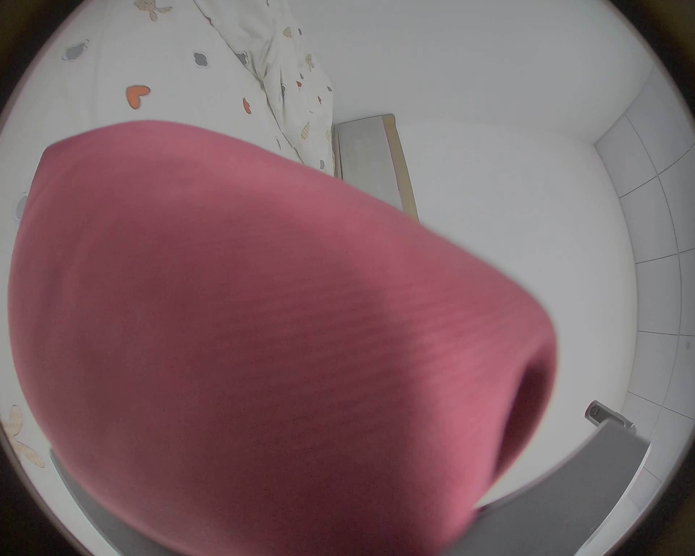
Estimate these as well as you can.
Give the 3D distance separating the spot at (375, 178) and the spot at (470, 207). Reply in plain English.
The distance from the spot at (375, 178) to the spot at (470, 207) is 23.7 in.

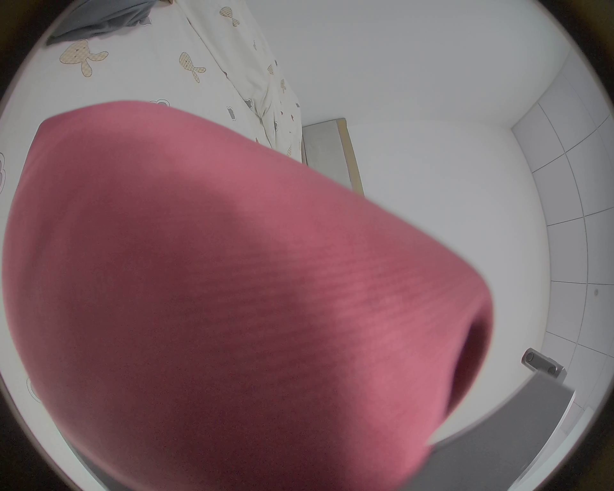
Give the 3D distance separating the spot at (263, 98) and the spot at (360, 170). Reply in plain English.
The distance from the spot at (263, 98) to the spot at (360, 170) is 40.2 in.

